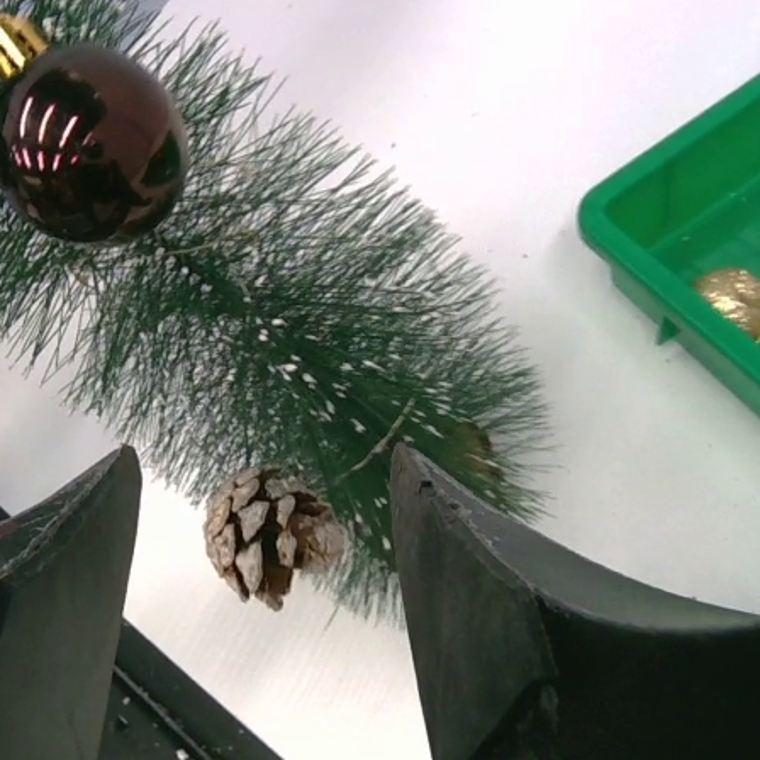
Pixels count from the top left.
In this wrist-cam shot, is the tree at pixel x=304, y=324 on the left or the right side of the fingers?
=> Right
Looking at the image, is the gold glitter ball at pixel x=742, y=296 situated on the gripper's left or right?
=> Right
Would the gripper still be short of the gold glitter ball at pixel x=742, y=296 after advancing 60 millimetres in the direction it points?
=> Yes
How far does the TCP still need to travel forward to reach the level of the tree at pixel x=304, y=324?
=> 5.4 centimetres
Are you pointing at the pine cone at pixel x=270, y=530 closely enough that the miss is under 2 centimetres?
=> No
